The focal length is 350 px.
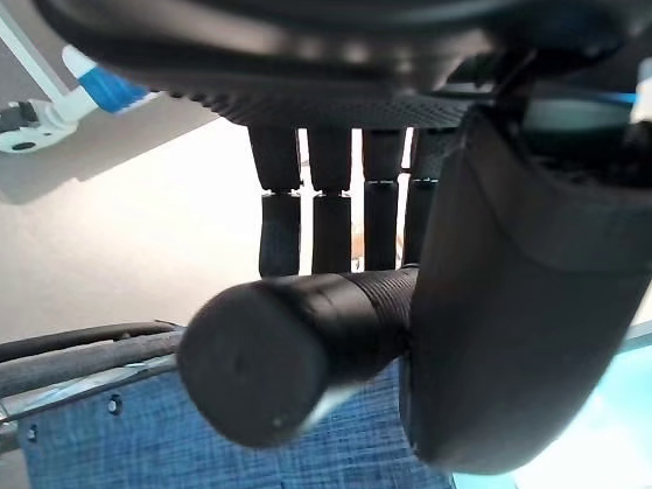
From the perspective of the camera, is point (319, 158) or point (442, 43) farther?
point (319, 158)

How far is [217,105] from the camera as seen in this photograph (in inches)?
3.07

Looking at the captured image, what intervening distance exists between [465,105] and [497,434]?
2.77 inches

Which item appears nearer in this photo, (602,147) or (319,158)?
(602,147)

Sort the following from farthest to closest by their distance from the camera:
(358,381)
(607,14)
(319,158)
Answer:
(319,158) → (358,381) → (607,14)

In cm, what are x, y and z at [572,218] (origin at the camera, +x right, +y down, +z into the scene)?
(3.6, -0.4, 4.9)

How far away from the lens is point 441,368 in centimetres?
6.9

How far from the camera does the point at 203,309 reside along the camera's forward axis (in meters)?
0.063

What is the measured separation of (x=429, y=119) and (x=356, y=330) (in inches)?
2.39

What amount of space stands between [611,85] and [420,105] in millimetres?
37

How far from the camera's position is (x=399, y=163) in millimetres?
139

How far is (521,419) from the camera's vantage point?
67mm

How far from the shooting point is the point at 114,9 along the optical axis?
44mm

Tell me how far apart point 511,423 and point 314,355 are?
0.045 metres

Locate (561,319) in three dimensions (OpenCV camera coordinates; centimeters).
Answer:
(4.1, 1.3, 5.8)

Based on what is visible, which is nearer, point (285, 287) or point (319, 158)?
point (285, 287)

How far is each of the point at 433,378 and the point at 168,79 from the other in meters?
0.072

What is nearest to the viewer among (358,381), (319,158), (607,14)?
(607,14)

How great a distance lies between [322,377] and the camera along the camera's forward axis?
5.4cm

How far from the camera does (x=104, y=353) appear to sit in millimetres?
214

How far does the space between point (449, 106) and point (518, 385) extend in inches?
2.40

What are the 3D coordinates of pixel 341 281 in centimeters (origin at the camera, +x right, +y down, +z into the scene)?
(0.3, 0.8, 7.5)

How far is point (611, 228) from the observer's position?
0.162 ft
